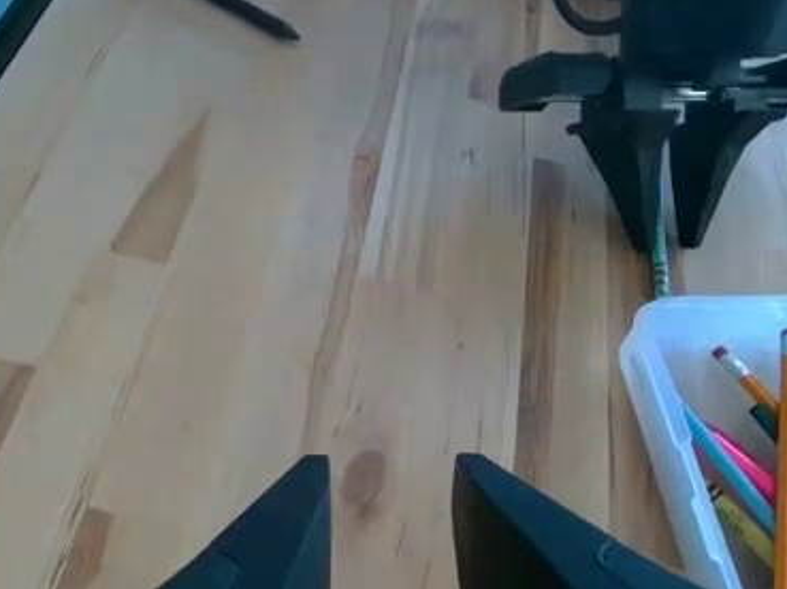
Distance the end effector must still advance to draw level with the black pen at [263, 20]?
a: 566 mm
b: 1183 mm
c: 391 mm
d: 818 mm
Answer:
c
The orange pencil at [732, 363], left of the hand or right of it?
a: left
b: right
Answer:
b
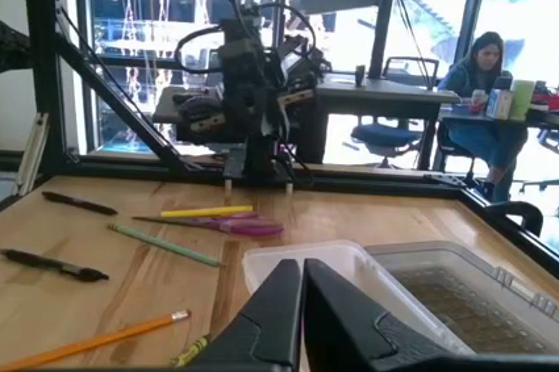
Distance the end effector must still advance to draw level with the orange pencil?
a: 87 mm
b: 382 mm
c: 183 mm
Answer:
c
The orange pencil, left of the hand or right of it?
a: right
b: left
Answer:
b
